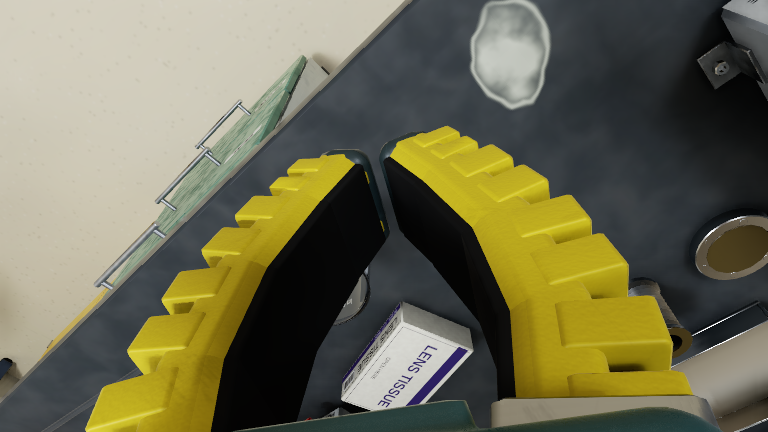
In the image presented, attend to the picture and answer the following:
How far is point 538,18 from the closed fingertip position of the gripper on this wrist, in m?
0.263

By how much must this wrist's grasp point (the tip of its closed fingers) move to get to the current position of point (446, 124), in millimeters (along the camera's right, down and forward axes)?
(48, -63, 249)

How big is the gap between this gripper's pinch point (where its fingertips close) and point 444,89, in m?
0.253

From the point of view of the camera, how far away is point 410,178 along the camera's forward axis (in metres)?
0.117

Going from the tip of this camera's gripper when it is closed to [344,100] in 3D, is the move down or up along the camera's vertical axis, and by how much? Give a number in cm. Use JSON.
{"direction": "up", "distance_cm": 8.0}

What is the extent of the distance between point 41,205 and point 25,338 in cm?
60.6

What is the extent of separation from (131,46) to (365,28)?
22.04 inches

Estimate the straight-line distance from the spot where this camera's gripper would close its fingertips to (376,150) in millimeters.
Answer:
265

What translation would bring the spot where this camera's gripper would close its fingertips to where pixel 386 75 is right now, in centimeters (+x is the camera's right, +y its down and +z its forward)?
(0.2, -9.5, 22.8)

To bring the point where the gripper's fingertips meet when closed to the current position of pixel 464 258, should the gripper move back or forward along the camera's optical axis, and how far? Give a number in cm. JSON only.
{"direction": "back", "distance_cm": 4.0}

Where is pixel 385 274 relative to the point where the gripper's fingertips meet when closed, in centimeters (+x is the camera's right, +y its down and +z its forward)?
(0.1, 6.1, 33.1)

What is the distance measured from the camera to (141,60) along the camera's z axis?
4.017ft

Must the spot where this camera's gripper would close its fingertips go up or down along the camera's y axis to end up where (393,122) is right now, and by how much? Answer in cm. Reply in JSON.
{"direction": "up", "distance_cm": 6.5}

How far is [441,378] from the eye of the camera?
0.505 metres

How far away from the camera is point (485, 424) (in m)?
0.596

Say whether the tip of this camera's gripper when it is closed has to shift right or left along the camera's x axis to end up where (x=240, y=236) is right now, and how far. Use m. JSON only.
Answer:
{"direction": "left", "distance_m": 0.031}

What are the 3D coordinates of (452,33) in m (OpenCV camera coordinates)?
(0.048, -0.127, 0.352)

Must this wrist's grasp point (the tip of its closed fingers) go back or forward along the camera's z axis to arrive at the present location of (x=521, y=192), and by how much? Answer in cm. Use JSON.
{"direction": "back", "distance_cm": 4.3}

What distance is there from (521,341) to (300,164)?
8.1 cm

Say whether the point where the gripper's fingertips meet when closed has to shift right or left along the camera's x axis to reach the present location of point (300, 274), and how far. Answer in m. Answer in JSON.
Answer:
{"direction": "left", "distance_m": 0.018}
